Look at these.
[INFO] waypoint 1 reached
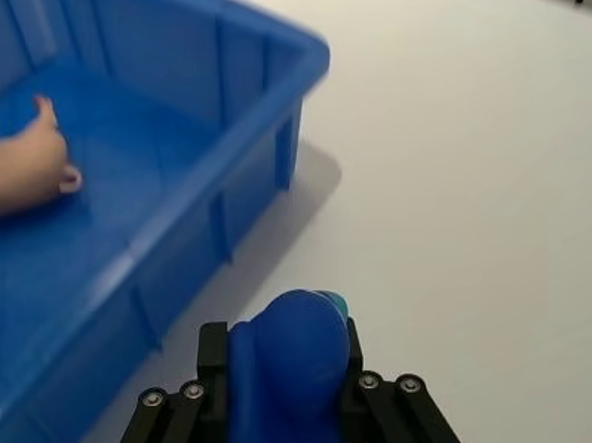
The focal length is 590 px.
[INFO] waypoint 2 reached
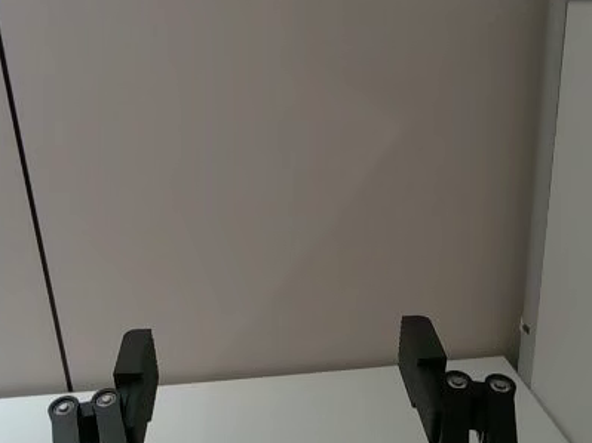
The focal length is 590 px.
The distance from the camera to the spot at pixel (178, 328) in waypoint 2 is 55.8 cm.
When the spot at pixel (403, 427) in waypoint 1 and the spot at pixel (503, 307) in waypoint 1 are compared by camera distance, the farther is the spot at pixel (503, 307) in waypoint 1.
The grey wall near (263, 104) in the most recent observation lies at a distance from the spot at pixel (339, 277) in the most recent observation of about 17.9 cm.
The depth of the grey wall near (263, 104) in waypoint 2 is 48.2 cm.
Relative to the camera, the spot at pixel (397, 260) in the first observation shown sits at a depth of 25.7 cm.
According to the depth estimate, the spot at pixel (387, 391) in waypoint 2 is 55.8 cm from the camera.
